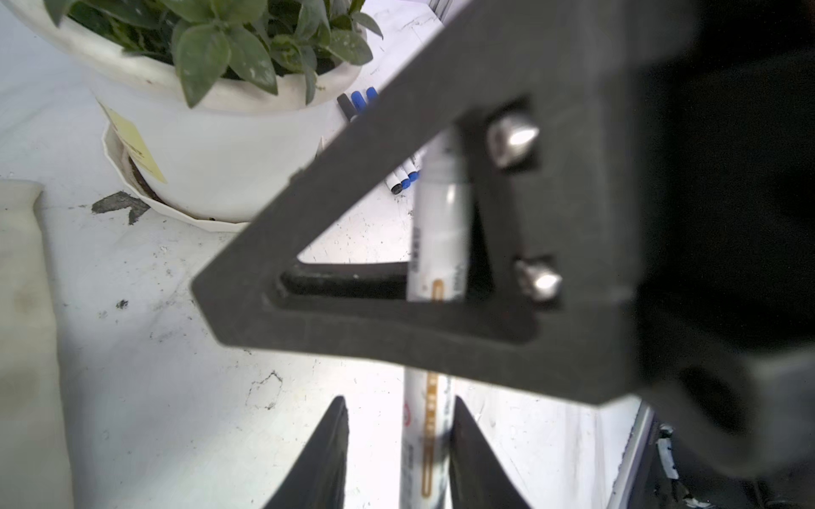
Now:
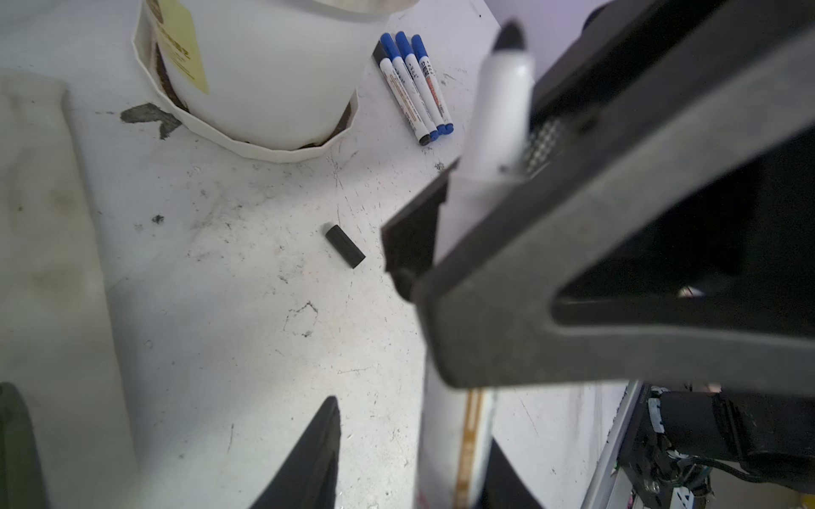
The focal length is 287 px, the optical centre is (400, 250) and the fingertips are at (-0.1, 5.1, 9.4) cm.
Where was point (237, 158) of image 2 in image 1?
[204, 232]
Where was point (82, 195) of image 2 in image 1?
[47, 291]
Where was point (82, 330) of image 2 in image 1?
[33, 434]
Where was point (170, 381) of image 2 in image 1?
[125, 473]
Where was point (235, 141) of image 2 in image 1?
[198, 220]
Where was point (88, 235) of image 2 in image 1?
[48, 332]
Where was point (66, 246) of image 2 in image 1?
[24, 348]
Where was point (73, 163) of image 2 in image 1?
[39, 261]
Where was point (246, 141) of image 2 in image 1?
[209, 218]
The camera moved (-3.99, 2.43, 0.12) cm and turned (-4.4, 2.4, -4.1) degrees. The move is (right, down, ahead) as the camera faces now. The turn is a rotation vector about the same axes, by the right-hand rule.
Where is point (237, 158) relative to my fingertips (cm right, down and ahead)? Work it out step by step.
In image 1: (204, 232)
Lens distortion: small
With the camera's turn undone = (204, 232) rotated by (4.4, -2.4, 4.1) degrees = (186, 194)
Parallax in x = 186 - 237 = -51 px
Pixels from centre = 186 - 400 = -214 px
Depth = (focal length × move right - pixels from centre × move ahead) / parallax = (287 × (-3.99) - (-214) × 0.12) / (-51) = (-1145.13 - (-25.68)) / (-51) = -1119.45 / (-51) = 21.9 cm
Right of the camera ≈ -12.3 cm
Down from the camera ≈ -6.6 cm
Offset = (right, down, depth) - fingertips = (-12.3, -6.6, 21.9) - (-0.1, 5.1, 9.4) = (-12.2, -11.7, 12.5) cm
Between the fingers? no
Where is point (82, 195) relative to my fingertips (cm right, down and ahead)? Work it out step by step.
In image 1: (47, 291)
Lens distortion: small
With the camera's turn undone = (47, 291) rotated by (4.4, -2.4, 4.1) degrees = (16, 243)
Parallax in x = 16 - 82 = -66 px
Pixels from centre = 16 - 400 = -384 px
Depth = (focal length × move right - pixels from centre × move ahead) / parallax = (287 × (-3.99) - (-384) × 0.12) / (-66) = (-1145.13 - (-46.08)) / (-66) = -1099.05 / (-66) = 16.7 cm
Right of the camera ≈ -18.5 cm
Down from the camera ≈ -3.0 cm
Offset = (right, down, depth) - fingertips = (-18.5, -3.0, 16.7) - (-0.1, 5.1, 9.4) = (-18.4, -8.1, 7.3) cm
Between the fingers? no
